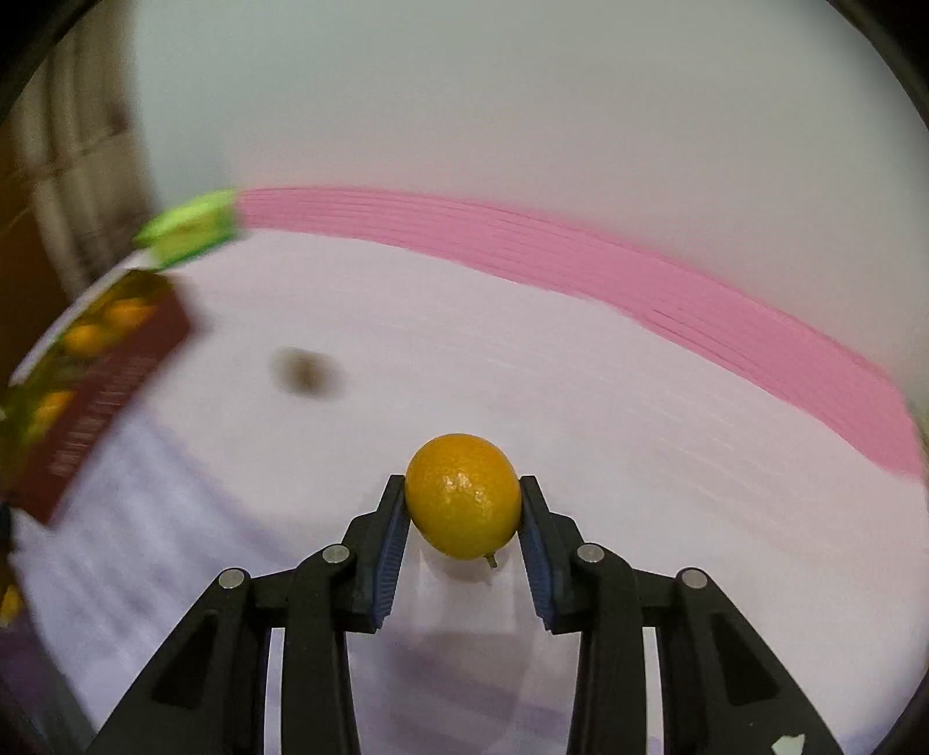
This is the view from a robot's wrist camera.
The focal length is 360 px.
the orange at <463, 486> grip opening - 3.3 cm.
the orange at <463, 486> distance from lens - 9.3 cm.
